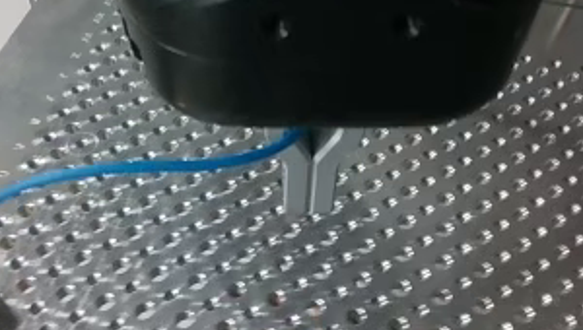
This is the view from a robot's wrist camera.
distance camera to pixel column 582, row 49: 42.4 cm.
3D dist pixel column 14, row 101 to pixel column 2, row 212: 7.7 cm.
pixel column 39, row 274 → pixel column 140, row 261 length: 4.9 cm.
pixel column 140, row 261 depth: 29.4 cm.
